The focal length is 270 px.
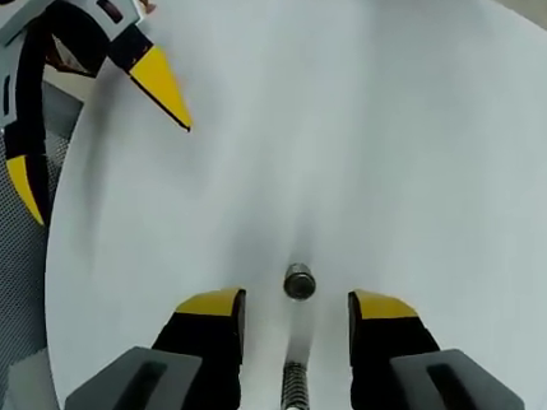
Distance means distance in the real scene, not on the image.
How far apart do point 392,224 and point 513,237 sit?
132 millimetres

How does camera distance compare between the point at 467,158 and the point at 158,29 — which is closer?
the point at 467,158

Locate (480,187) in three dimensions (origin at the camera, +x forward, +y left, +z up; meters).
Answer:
(0.184, -0.178, 0.010)

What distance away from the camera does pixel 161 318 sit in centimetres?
18.4

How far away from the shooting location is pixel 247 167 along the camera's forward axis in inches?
7.83

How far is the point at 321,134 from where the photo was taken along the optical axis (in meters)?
0.199

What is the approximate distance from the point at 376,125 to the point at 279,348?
186 mm

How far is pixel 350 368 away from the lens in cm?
17.0

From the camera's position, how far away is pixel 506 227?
17.6cm

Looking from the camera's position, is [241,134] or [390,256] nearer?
[390,256]

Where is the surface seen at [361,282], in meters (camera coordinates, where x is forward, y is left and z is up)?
(0.180, -0.061, -0.056)

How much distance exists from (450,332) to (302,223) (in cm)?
15.5

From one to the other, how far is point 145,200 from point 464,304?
0.892 ft

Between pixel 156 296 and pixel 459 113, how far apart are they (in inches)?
11.93

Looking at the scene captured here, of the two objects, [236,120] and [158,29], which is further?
[158,29]

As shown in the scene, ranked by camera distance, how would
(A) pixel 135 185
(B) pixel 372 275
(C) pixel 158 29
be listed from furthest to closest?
(C) pixel 158 29
(A) pixel 135 185
(B) pixel 372 275

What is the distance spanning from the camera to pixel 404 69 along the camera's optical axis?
0.205 metres

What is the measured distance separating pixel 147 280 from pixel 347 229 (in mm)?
157

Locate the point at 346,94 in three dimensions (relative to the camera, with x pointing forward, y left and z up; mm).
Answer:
(204, -60, 91)

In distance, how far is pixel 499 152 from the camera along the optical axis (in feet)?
0.613

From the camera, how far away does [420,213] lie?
18.5cm

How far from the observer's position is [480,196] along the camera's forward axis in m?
0.183

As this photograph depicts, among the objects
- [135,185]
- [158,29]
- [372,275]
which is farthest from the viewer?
[158,29]
